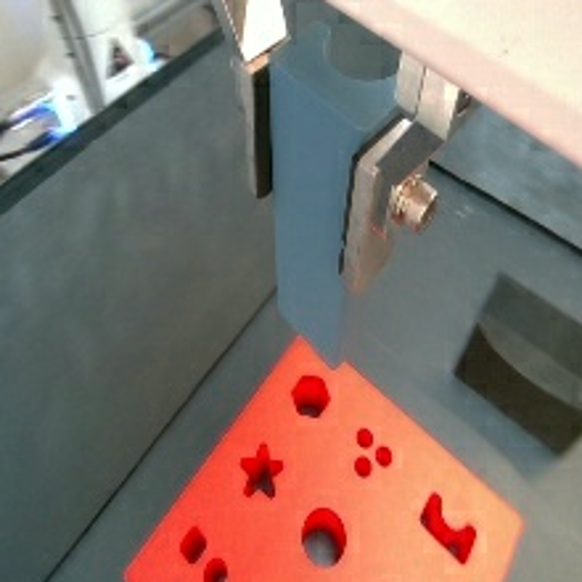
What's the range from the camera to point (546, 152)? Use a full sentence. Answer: Point (546, 152) sits 54.8 cm from the camera.
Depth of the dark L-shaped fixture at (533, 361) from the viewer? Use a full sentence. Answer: The dark L-shaped fixture at (533, 361) appears at a camera distance of 45.7 cm.
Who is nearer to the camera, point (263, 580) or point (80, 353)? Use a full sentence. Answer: Depth-wise, of point (263, 580) and point (80, 353), the nearer is point (263, 580).
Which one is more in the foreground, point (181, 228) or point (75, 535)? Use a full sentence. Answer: Comparing point (181, 228) with point (75, 535), the nearer to the camera is point (75, 535).
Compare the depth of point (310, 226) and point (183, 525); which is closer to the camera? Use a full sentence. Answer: Of point (310, 226) and point (183, 525), the lower depth value goes to point (310, 226).
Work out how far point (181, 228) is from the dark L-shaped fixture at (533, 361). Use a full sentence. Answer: Taking depth into account, point (181, 228) and the dark L-shaped fixture at (533, 361) are 39.9 cm apart.
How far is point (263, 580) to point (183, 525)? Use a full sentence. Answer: From point (263, 580) to point (183, 525) it is 7.3 cm.
